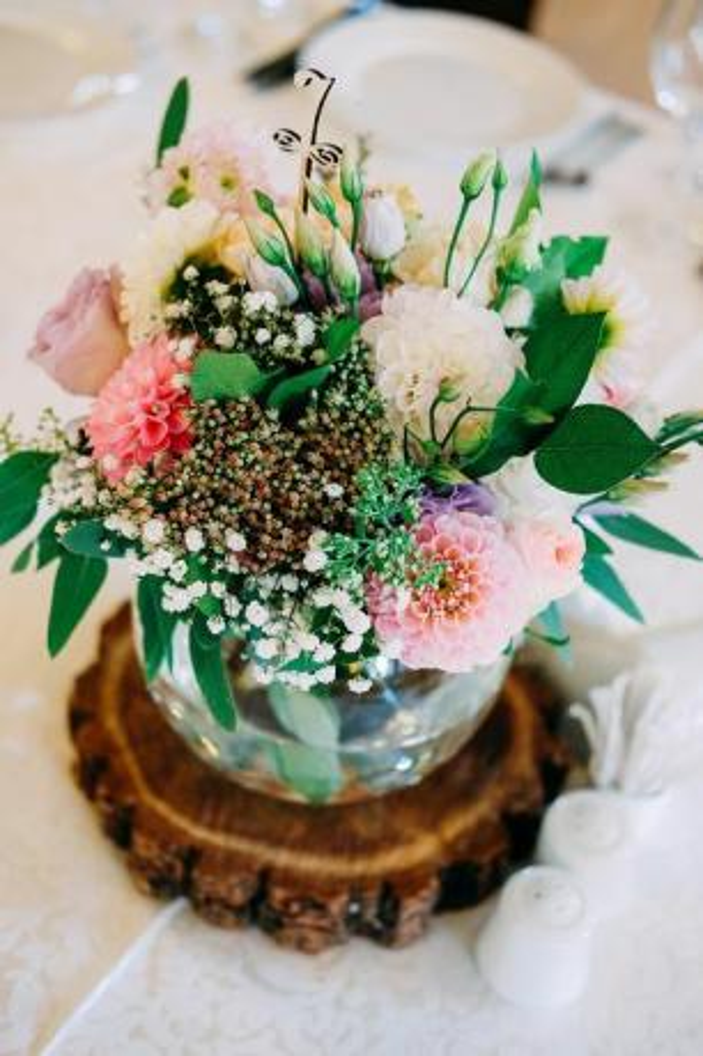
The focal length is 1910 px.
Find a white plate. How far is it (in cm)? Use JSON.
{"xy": [444, 81], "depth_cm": 143.2}
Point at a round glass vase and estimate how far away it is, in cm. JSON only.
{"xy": [329, 728], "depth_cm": 91.0}
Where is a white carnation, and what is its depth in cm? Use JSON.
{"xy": [439, 359], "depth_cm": 77.5}
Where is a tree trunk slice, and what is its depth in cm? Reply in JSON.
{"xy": [299, 839], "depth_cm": 93.2}
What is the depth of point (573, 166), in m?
1.380
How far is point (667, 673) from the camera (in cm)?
94.0
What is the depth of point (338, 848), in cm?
93.0
